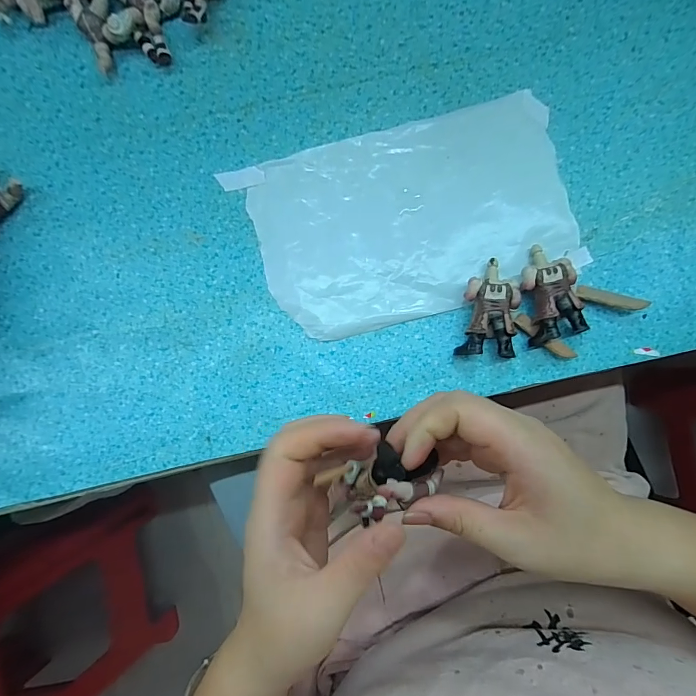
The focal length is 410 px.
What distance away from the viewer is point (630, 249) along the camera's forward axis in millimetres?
259

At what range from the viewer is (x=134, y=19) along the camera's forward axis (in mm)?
271

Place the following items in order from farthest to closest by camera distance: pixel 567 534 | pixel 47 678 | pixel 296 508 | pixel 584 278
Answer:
pixel 47 678
pixel 584 278
pixel 296 508
pixel 567 534

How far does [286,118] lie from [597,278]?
0.22 meters

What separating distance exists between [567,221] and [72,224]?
31.4 centimetres

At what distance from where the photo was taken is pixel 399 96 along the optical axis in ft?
0.90

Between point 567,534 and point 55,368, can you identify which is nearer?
point 567,534

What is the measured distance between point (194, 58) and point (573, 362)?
0.30m

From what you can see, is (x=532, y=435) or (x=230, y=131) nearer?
(x=532, y=435)

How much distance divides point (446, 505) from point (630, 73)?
290 millimetres

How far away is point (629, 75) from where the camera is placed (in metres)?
0.27

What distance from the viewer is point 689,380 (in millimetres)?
806

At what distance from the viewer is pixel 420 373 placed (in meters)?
0.26

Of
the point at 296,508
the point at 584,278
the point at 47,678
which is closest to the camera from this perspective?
the point at 296,508

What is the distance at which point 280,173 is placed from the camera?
27.4cm

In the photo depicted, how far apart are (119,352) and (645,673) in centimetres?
34.1

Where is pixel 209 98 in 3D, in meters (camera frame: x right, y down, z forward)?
(-0.083, -0.151, 0.282)

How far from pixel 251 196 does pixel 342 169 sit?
0.06 m

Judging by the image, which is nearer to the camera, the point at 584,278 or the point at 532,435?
the point at 532,435

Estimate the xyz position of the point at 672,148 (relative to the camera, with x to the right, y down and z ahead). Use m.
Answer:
(0.208, -0.124, 0.259)

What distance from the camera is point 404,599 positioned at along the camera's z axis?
29.0cm

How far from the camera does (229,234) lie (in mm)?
276

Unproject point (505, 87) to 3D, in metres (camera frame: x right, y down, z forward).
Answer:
(0.102, -0.161, 0.271)
